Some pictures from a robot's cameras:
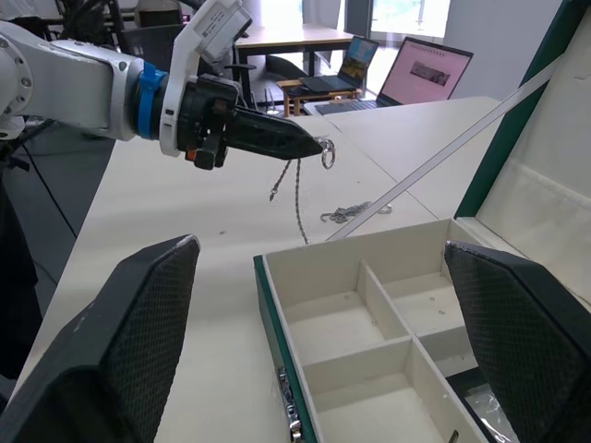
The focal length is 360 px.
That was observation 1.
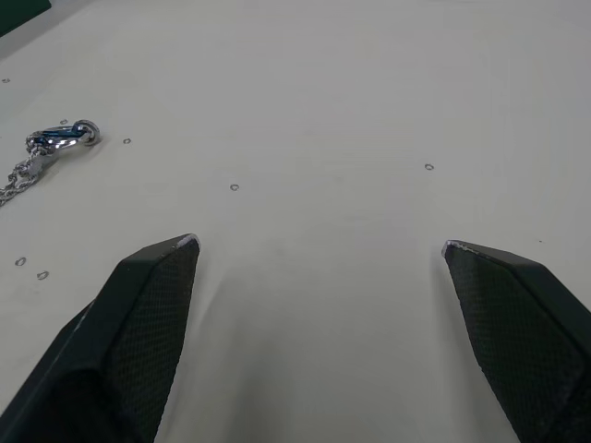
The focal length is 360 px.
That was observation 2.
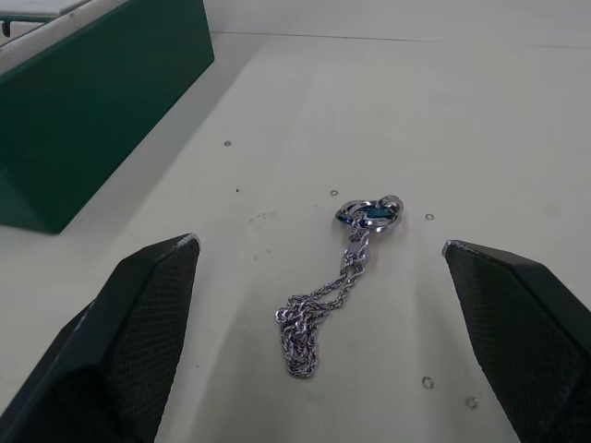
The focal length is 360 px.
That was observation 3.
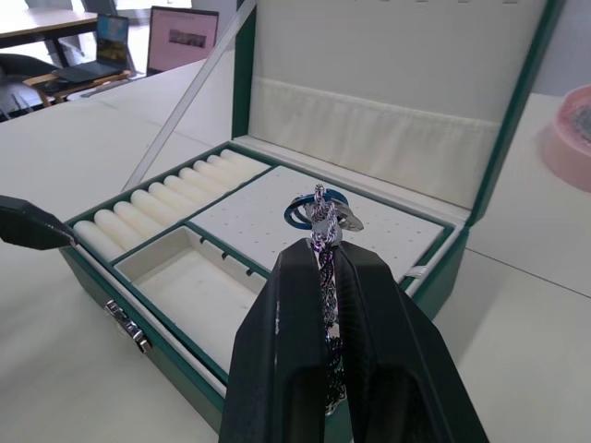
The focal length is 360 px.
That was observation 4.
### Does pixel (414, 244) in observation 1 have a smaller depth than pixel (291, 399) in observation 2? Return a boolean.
False

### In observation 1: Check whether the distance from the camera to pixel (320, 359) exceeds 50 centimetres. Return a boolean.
False

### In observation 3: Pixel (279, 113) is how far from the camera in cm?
20.3

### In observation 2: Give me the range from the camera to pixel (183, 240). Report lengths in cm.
9.7

